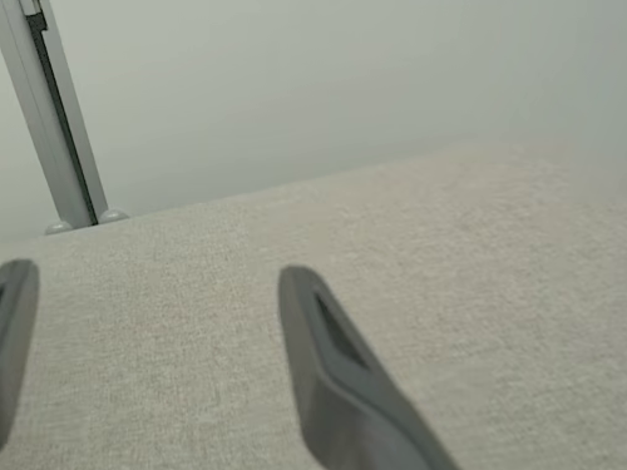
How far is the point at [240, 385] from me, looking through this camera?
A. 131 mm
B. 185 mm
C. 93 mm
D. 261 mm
D.
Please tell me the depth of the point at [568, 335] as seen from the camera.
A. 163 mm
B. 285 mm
B.
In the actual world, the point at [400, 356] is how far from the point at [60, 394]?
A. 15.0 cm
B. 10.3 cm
A.
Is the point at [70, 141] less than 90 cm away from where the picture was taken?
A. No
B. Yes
B.
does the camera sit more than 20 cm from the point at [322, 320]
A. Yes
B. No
B.
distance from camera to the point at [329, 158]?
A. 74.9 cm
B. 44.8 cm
A.
